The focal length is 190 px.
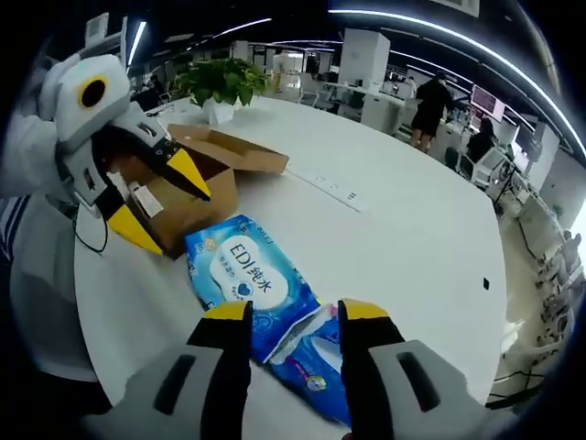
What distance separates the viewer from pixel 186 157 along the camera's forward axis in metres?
0.137

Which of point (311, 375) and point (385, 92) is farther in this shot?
point (385, 92)

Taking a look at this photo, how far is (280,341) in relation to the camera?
0.167m

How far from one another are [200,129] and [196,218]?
0.357 meters

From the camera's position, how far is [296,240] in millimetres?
307

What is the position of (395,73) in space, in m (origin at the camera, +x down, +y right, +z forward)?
(-4.387, 3.099, 4.093)

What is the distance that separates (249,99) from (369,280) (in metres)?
0.704

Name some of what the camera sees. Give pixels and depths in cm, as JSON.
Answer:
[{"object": "open brown shoe box", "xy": [188, 216], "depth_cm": 25.0}, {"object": "socket strip", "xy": [332, 190], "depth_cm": 41.0}, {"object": "white table", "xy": [403, 220], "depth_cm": 35.9}, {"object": "potted plant", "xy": [220, 82], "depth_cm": 54.6}]

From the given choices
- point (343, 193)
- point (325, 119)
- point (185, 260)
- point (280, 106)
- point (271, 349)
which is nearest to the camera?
point (271, 349)

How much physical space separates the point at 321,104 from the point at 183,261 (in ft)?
10.622

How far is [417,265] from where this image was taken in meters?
0.280

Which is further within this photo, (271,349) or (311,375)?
(271,349)

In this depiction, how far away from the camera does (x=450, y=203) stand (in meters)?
0.434

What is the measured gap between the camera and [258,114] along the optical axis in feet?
2.701

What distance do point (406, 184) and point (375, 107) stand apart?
8.701 feet

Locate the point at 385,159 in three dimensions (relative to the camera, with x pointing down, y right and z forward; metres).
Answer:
(-0.186, 0.300, 0.562)

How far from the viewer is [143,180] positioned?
38.1 centimetres

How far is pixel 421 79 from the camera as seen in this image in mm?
3707
